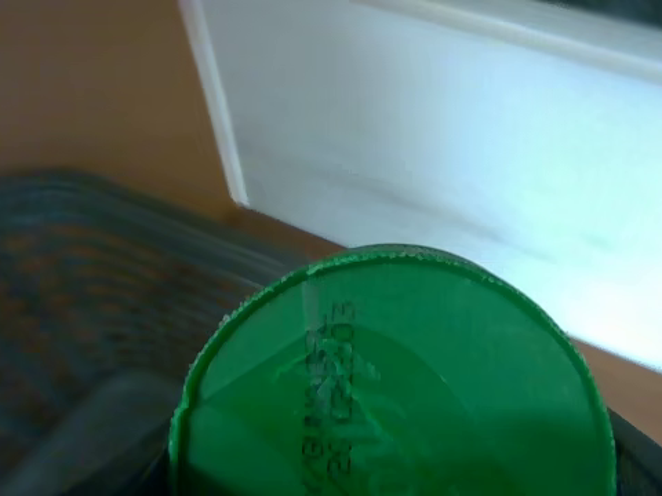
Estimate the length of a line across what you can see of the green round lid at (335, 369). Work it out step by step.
True size ≈ 5.9 cm
Edge pixels: (192, 369), (586, 369)
Apparent size = 586 - 192 = 394 px
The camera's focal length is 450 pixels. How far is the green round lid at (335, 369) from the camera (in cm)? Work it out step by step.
Distance from the camera = focal length × true size / apparent size = 450 × 5.9 / 394 = 6.7 cm
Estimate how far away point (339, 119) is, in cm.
57.6
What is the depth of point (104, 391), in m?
0.469
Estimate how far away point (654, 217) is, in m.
0.482
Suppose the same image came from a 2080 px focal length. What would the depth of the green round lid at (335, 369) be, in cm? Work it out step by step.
Distance from the camera = focal length × true size / apparent size = 2080 × 5.9 / 394 = 31.1 cm
